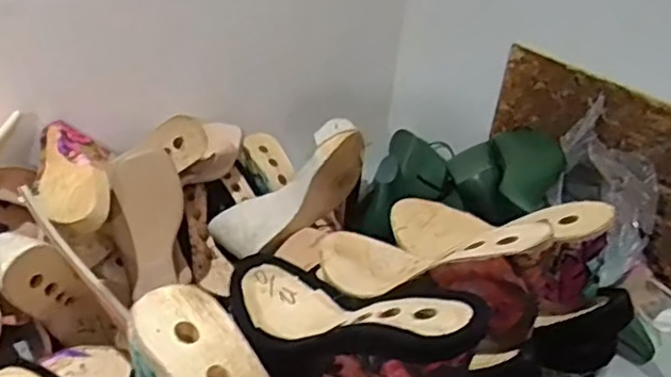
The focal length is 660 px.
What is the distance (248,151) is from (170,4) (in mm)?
243

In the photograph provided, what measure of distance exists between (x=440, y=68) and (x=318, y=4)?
0.274m

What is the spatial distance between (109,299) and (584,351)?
16.65 inches

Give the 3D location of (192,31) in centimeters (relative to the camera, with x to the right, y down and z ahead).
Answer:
(-21.2, -23.2, 98.3)

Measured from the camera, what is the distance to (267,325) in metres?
0.523

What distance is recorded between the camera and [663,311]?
0.881m

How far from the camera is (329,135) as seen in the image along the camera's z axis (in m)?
0.822

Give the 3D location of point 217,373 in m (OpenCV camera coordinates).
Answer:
(-0.074, 0.116, 0.416)

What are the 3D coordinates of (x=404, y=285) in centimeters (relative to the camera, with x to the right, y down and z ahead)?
(5.3, 7.6, 51.5)

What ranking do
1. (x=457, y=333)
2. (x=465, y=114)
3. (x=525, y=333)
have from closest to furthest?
(x=457, y=333) → (x=525, y=333) → (x=465, y=114)

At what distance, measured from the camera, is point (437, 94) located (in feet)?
3.875

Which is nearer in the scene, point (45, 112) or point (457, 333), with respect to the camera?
point (457, 333)

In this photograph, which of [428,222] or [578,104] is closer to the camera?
[428,222]

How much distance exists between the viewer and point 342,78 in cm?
128.6

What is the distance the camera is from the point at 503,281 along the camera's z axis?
1.513 feet

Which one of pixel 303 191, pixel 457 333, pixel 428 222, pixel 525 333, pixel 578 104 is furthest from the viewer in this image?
pixel 578 104

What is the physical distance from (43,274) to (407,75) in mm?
762

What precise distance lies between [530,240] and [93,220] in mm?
450

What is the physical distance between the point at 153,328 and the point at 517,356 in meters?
0.255

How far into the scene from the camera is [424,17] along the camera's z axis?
3.719ft

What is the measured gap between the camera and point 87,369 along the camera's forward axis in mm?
647

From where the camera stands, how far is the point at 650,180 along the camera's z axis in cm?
87.9

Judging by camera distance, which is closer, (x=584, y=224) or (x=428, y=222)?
(x=584, y=224)
